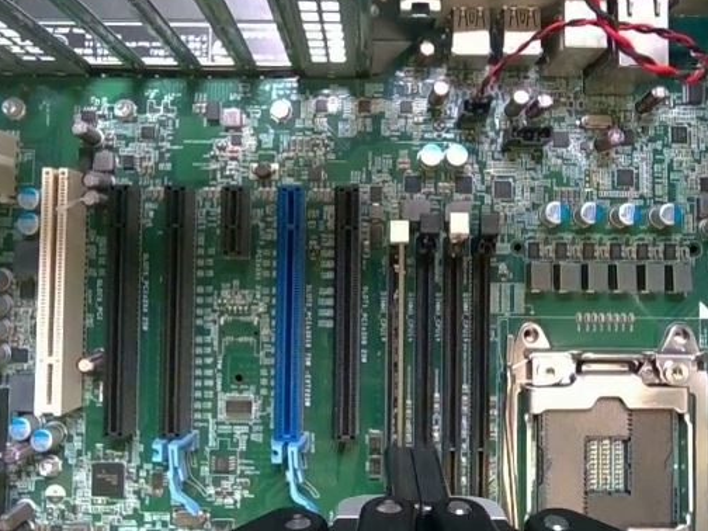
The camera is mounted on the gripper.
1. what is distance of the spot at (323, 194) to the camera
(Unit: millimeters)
around 207 millimeters
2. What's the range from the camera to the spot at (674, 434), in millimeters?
around 199 millimeters
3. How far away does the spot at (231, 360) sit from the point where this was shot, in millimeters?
around 206 millimeters
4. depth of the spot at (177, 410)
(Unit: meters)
around 0.200 meters
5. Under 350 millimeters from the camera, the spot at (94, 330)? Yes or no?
yes
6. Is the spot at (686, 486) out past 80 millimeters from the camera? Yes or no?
yes
